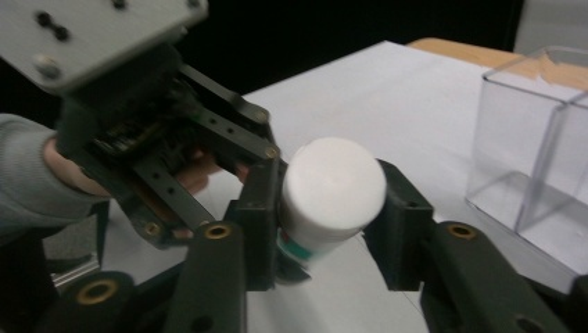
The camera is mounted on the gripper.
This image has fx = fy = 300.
Q: So how far is the point at (x=124, y=153) from the white cap at (x=333, y=183) in mm? Digits only.
A: 97
Q: So how far is the point at (x=264, y=301) from the point at (x=379, y=89) in mm? Digits only.
A: 329
Q: So how far is the point at (x=165, y=31) from the point at (x=303, y=167) in mm? Digits only.
A: 69
Q: So how far is the point at (x=355, y=70) from the point at (x=497, y=178) in mm? Digits only.
A: 343
